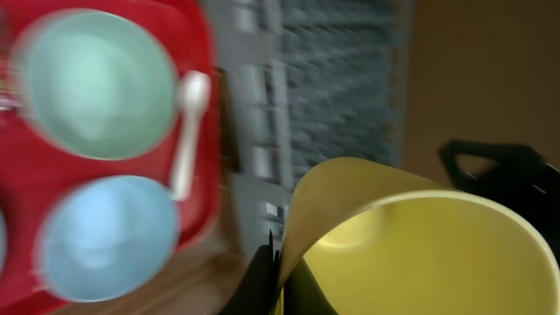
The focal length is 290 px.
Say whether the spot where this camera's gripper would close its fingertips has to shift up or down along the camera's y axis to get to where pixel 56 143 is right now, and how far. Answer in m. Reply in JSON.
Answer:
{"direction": "up", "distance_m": 0.046}

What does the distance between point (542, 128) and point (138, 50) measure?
81.8 centimetres

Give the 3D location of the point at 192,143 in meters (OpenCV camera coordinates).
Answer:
(-0.108, -0.019, 0.349)

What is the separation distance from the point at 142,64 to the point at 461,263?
29.9 centimetres

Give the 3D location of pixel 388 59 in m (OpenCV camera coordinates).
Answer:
(0.268, -0.245, 0.703)

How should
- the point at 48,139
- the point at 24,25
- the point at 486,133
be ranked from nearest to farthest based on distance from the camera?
the point at 24,25 → the point at 48,139 → the point at 486,133

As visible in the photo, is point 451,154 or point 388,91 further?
point 388,91

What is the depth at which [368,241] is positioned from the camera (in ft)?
0.51

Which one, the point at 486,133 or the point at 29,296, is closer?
the point at 29,296

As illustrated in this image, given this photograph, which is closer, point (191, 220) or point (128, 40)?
point (128, 40)

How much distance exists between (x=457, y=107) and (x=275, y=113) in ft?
1.94

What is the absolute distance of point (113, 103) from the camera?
0.28 metres

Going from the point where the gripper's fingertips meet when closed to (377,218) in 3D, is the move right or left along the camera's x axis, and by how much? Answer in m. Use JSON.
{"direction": "right", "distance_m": 0.053}

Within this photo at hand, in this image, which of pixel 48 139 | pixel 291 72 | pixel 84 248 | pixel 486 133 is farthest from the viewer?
pixel 486 133

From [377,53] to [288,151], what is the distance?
0.43 metres

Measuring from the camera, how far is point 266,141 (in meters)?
0.38

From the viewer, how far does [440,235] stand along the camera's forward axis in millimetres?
126

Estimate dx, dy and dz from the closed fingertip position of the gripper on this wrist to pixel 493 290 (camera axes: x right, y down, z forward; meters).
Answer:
(0.081, 0.016, 0.010)

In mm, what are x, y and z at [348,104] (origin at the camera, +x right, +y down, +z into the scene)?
(140, -111, 588)

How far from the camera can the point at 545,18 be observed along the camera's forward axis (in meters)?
0.58

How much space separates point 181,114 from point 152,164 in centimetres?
6.8

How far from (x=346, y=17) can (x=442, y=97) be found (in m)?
0.37

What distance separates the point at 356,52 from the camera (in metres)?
0.57

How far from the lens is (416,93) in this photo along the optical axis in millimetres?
754

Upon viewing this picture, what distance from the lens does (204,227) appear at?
1.266 ft

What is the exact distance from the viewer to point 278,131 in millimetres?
353

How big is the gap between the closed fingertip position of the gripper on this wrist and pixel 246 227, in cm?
37.3
